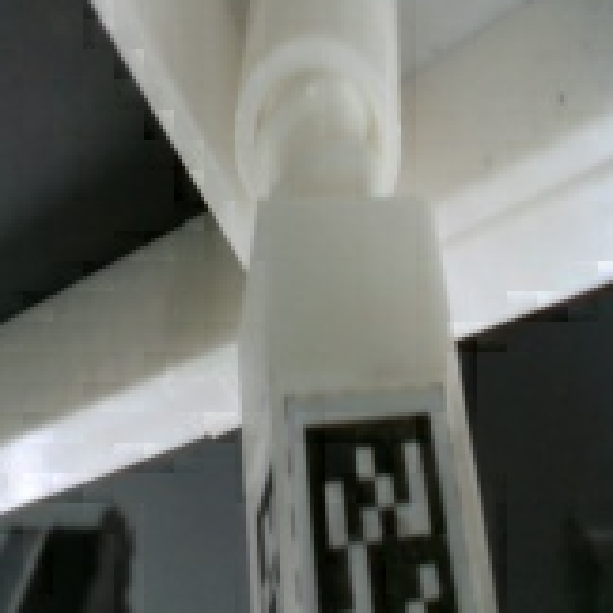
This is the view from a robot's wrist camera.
Q: I want to know how far the point at (531, 175) is from the camera.
A: approximately 11.7 cm
Q: The point at (429, 493): less than 20 cm from camera? Return a boolean.
A: true
Q: From the camera, how far is the point at (414, 217)?
A: approximately 10.0 cm
Q: I want the one farther from the camera, the point at (1, 527) or the point at (179, 210).
A: the point at (1, 527)
Q: How far back from the lens is the point at (88, 213)?
A: approximately 18.0 cm
Q: how far away is the point at (554, 126) from the camera in this shot
A: approximately 11.4 cm
